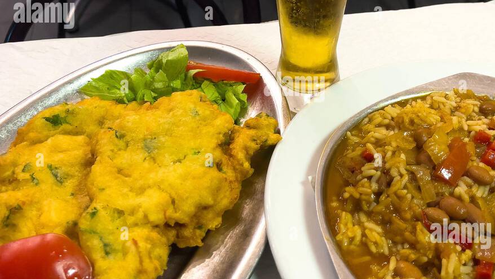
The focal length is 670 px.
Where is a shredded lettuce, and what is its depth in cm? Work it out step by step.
Location: (167, 83)
Edges: (86, 83), (243, 91)
Apparent span = √((243 − 86)² + (91 − 83)²) = 157 px
Actual span ≈ 11.0 cm
Distance = focal length × actual span / apparent span = 670 × 11.0 / 157 = 46.9 cm
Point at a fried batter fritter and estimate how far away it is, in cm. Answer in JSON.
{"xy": [126, 184], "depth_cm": 37.0}
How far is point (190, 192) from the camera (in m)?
0.373
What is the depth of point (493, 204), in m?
0.387
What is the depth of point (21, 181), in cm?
37.6
